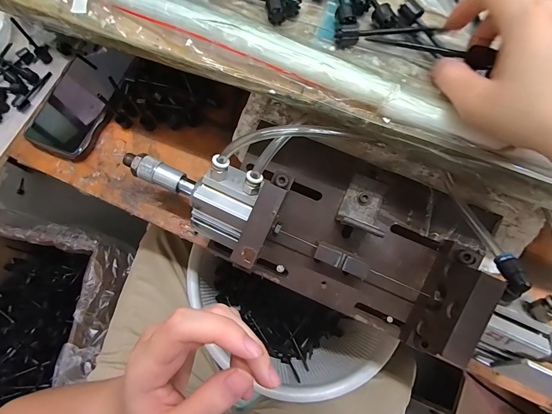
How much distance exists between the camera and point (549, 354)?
0.797 feet

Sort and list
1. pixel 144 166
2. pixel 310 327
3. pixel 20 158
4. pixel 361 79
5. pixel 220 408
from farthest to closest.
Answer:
1. pixel 310 327
2. pixel 20 158
3. pixel 144 166
4. pixel 361 79
5. pixel 220 408

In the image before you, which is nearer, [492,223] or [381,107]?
[381,107]

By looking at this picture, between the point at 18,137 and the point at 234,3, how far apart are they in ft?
1.008

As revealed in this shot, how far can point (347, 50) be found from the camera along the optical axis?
0.800 ft

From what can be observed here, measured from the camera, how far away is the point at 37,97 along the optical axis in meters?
0.368

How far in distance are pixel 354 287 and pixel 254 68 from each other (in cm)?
22.3

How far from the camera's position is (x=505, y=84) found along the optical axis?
0.599 feet

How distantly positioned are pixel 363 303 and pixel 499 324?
0.350ft

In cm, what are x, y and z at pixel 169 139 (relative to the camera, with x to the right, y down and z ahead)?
(-13.1, -8.3, 36.9)

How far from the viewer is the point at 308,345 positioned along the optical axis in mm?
546

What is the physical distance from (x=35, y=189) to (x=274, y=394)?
111.3 centimetres

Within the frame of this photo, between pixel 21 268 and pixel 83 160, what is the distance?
0.564 meters

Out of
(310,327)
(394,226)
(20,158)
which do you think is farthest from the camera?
(310,327)

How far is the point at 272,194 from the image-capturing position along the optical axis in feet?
0.813

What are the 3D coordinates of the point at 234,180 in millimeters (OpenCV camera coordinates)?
(-37, -23, 266)

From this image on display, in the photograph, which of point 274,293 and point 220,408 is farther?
point 274,293

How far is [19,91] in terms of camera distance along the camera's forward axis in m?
0.362

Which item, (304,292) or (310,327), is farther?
(310,327)

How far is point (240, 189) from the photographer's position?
0.862 feet

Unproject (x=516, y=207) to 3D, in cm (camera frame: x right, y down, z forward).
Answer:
(23.3, 0.0, 32.0)

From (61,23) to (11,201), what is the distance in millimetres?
1087

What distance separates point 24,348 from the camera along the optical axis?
0.614 metres
